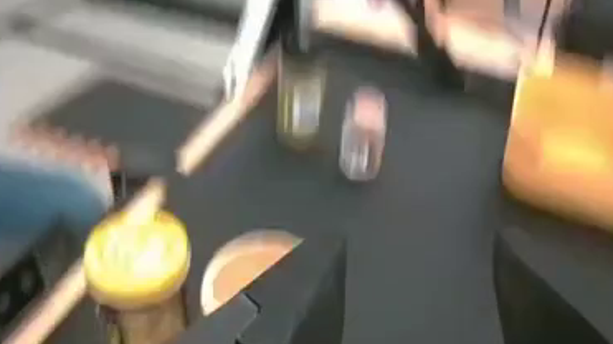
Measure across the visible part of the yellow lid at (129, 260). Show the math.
Physical size ~ 4.9 cm
Opposite edges: (84, 264), (189, 256)
Size in the image = sqrt((189 - 84)**2 + (264 - 256)**2) = 105 px
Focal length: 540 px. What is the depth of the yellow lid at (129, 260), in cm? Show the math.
Depth = focal length * physical size / size in the image = 540 * 4.9 / 105 = 25.2 cm
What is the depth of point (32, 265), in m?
0.33
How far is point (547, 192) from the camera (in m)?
0.50
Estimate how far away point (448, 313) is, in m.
0.39
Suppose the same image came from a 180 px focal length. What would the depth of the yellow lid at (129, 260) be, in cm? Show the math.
Depth = focal length * physical size / size in the image = 180 * 4.9 / 105 = 8.4 cm
